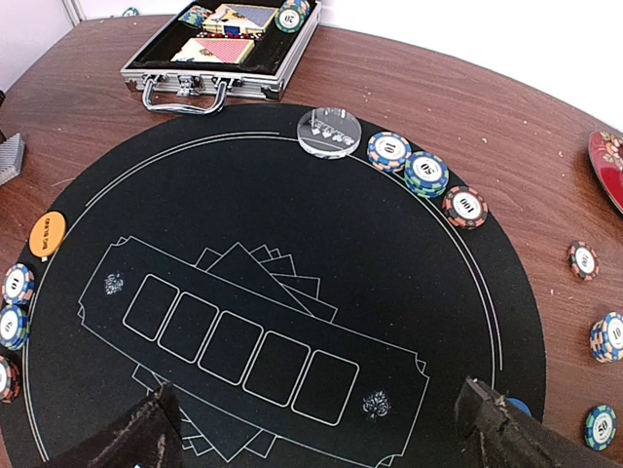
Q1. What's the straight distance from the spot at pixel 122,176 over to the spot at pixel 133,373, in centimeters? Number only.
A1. 18.5

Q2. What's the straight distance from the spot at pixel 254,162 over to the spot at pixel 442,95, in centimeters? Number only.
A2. 23.5

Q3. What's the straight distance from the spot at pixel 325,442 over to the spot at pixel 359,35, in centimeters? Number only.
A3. 46.9

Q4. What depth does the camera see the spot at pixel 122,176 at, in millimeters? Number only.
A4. 281

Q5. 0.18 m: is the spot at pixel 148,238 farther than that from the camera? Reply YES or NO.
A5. YES

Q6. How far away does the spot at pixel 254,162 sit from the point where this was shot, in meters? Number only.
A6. 0.289

